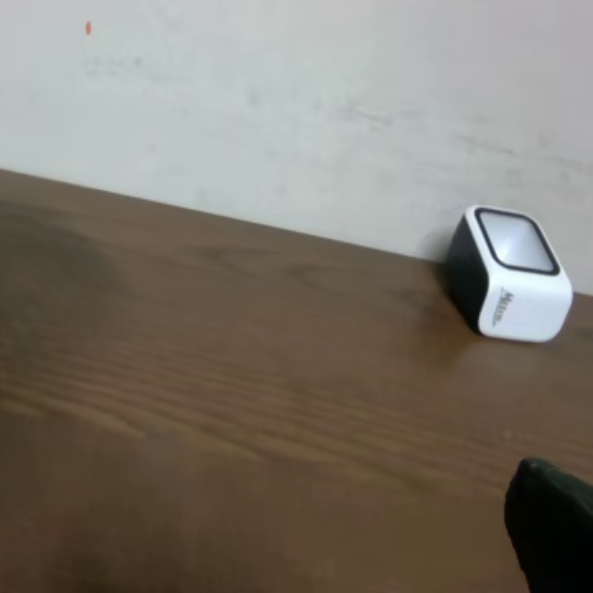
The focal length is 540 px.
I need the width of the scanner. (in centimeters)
Just about 13.3 cm.
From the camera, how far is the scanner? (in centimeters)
The scanner sits about 48.1 cm away.
